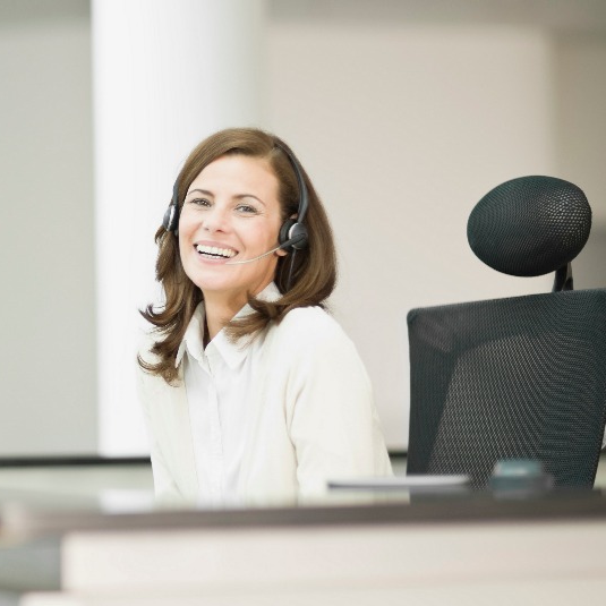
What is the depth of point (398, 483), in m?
3.263
